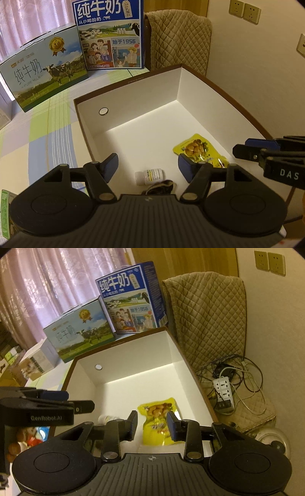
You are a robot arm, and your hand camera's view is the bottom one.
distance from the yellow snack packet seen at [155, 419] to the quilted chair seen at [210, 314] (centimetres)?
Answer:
54.0 cm
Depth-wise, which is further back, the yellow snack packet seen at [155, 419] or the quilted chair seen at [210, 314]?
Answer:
the quilted chair
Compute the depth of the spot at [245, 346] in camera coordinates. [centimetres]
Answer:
67.8 cm
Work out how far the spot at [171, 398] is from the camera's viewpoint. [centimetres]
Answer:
30.5 cm
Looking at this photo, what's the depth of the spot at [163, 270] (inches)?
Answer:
18.2 in
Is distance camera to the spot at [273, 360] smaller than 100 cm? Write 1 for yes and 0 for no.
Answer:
1
